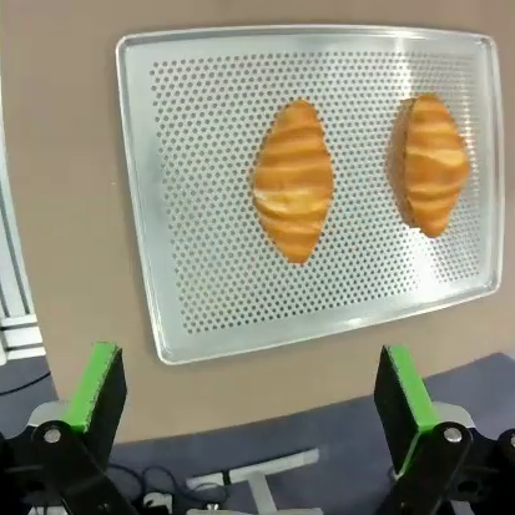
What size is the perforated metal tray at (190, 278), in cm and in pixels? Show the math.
Physical size ≈ 30.7 cm
Opposite edges: (304, 26), (332, 333)
Size in pixels = √((332 − 304)² + (333 − 26)²) = 308 px
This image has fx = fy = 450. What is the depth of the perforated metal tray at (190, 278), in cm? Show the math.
Distance from the camera = focal length × physical size / size in pixels = 450 × 30.7 / 308 = 44.9 cm
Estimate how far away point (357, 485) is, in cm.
166.5
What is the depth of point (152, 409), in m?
0.44
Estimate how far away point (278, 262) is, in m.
0.44
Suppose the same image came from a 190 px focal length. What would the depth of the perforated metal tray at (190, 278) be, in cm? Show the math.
Distance from the camera = focal length × physical size / size in pixels = 190 × 30.7 / 308 = 18.9 cm
